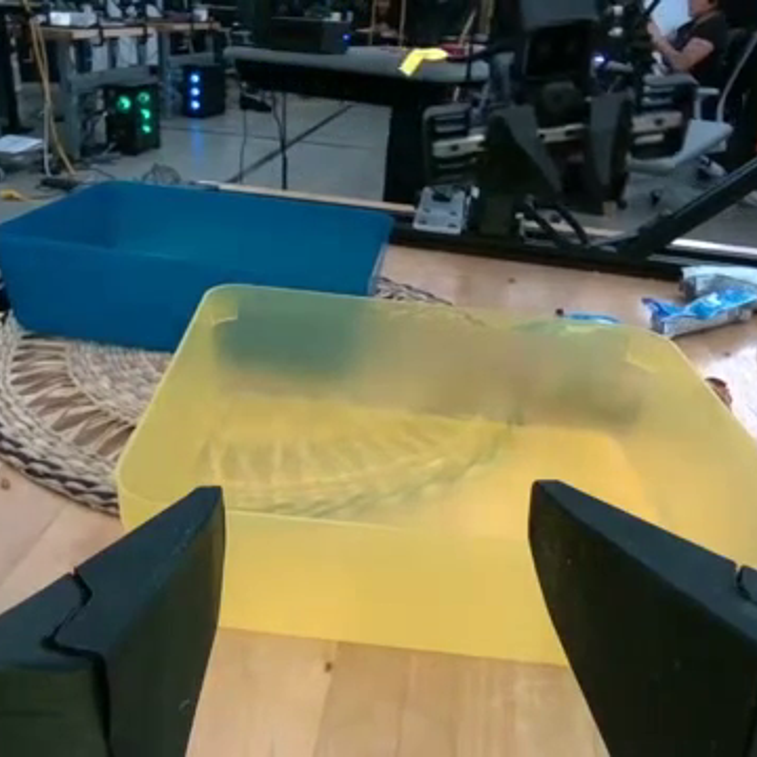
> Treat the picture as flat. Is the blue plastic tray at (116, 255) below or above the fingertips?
Above
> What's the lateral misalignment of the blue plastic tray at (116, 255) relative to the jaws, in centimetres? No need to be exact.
13 cm to the left
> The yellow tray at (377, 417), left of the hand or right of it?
Right
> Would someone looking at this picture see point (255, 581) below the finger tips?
Yes
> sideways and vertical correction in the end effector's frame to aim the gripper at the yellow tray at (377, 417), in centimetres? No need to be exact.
3 cm to the right, 10 cm down
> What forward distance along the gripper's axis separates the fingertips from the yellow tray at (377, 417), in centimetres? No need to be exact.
About 28 cm
